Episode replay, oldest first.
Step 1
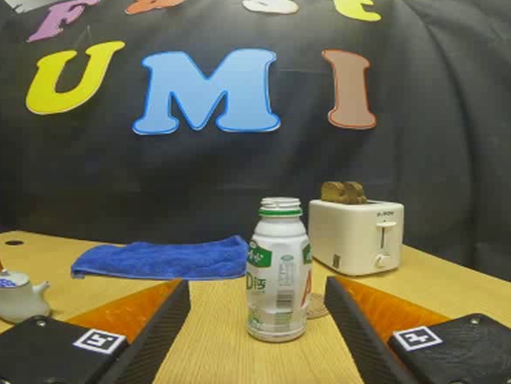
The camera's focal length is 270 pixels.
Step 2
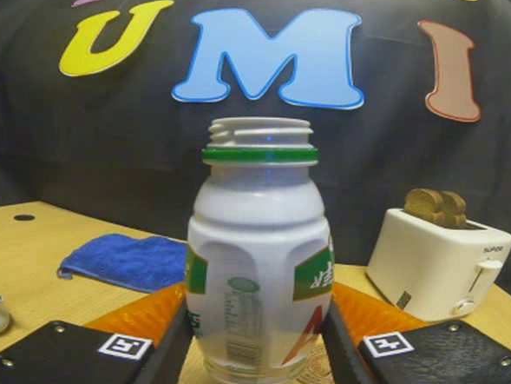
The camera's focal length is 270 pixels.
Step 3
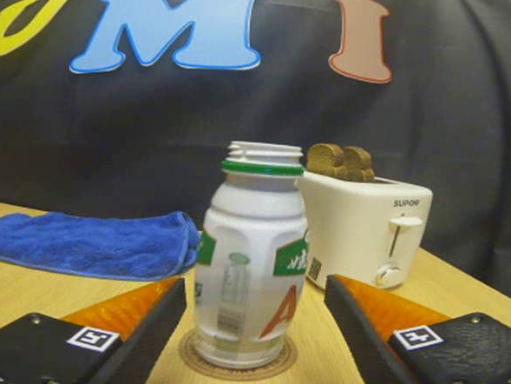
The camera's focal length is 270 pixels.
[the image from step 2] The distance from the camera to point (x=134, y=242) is 0.389 metres.
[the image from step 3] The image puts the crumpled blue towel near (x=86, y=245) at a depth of 0.250 metres.
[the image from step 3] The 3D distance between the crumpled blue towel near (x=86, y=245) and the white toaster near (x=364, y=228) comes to 0.303 metres.
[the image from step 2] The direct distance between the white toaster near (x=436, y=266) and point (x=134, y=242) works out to 0.438 metres.
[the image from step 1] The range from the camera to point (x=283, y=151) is 0.603 metres.
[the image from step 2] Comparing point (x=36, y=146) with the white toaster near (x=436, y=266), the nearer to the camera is the white toaster near (x=436, y=266).
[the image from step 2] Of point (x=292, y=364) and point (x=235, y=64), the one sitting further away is point (x=235, y=64).
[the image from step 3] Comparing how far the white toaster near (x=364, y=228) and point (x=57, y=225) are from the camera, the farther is point (x=57, y=225).
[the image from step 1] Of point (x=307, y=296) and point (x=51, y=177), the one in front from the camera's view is point (x=307, y=296).
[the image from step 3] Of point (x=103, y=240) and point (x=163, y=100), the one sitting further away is point (x=163, y=100).
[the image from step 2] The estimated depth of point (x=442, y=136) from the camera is 0.393 metres.
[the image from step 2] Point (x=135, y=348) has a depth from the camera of 0.062 metres.
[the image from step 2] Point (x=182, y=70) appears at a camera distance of 0.438 metres.
